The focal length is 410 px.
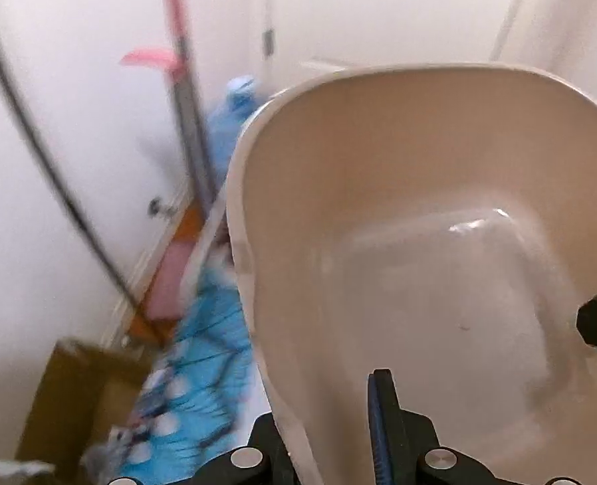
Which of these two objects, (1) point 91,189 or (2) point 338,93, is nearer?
(2) point 338,93

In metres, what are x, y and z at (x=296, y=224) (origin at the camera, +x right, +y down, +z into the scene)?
(-0.001, -0.005, 0.124)

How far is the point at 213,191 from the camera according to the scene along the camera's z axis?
2.255 feet

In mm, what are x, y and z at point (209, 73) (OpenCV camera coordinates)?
(-245, -457, 1015)

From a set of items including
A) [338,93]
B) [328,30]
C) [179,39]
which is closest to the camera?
[338,93]

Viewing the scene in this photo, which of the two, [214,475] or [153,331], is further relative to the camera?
[153,331]

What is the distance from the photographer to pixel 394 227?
14.4 cm

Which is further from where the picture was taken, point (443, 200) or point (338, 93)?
point (443, 200)

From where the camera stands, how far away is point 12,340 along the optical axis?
1.724ft

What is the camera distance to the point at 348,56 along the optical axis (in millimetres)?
1187

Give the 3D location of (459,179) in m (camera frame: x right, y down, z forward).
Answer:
(0.060, -0.025, 0.144)

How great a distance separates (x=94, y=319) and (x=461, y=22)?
3.924ft

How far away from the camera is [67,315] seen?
2.223 ft

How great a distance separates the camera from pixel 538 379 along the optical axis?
0.395ft

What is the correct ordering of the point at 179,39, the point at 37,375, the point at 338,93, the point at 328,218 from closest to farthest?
the point at 338,93 < the point at 328,218 < the point at 179,39 < the point at 37,375

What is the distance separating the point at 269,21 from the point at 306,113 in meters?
1.225

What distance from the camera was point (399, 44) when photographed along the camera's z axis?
3.602 feet

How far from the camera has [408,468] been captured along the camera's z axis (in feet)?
0.213

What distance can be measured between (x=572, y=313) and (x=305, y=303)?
0.337 feet

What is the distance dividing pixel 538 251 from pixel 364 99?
0.299 feet

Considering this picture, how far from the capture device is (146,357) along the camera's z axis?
0.904 metres

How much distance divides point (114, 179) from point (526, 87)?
767 mm

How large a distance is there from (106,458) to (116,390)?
16.7cm
